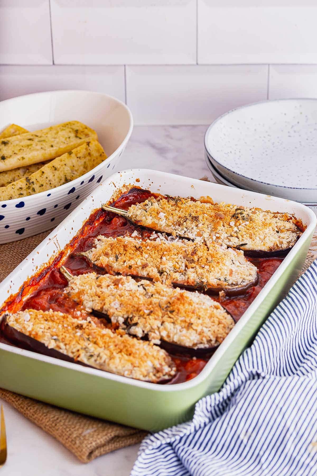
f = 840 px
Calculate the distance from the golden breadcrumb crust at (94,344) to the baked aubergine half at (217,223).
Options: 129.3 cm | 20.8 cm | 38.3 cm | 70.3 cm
20.8 cm
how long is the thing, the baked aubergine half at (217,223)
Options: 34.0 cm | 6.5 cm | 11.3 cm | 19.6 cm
19.6 cm
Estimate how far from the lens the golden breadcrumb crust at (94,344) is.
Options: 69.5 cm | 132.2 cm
69.5 cm
